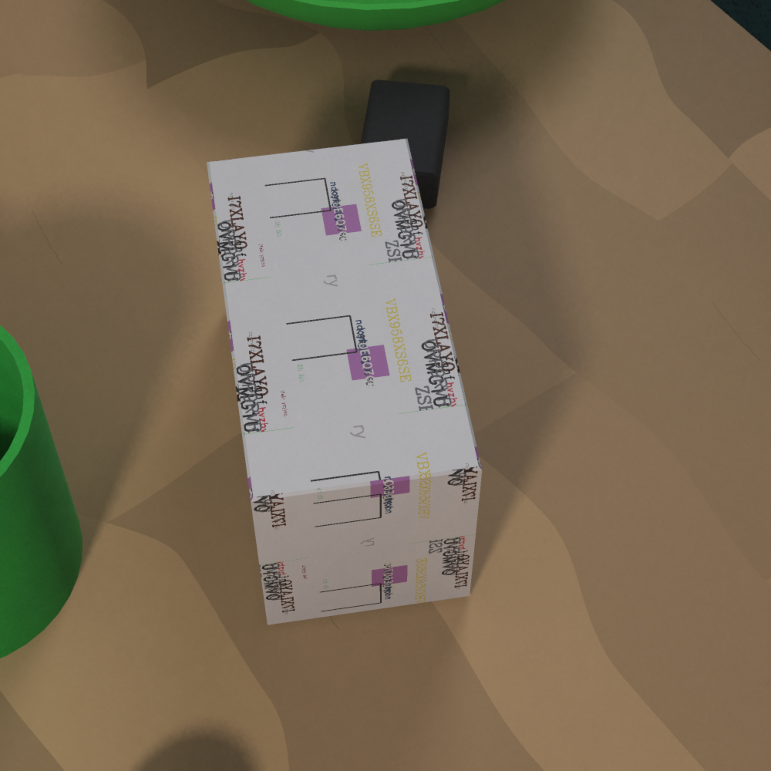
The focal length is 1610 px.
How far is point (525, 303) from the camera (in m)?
0.56
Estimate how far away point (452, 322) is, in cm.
55.6
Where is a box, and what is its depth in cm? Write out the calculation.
Pixel: (345, 382)
Opposite edges: (322, 149), (382, 608)
Span in pixels = sqrt((382 - 322)**2 + (608 - 149)**2) = 463 px
Actual span ~ 14.2 cm
Depth = focal length * actual span / span in pixels = 1610 * 14.2 / 463 = 49.4 cm
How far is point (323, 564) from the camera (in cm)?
46.4
